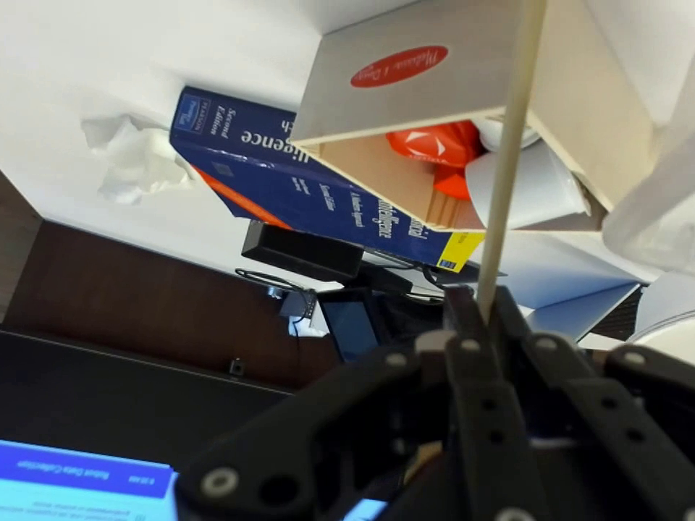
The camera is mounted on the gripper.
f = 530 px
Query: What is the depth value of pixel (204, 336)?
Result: 163.1 cm
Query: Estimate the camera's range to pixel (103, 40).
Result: 36.2 cm
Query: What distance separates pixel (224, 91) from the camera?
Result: 38.6 cm
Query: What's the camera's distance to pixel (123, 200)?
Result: 49.2 cm
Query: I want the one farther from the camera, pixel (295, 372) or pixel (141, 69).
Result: pixel (295, 372)
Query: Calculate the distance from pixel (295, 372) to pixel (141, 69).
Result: 143.0 cm
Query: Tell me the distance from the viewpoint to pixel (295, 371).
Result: 172.9 cm
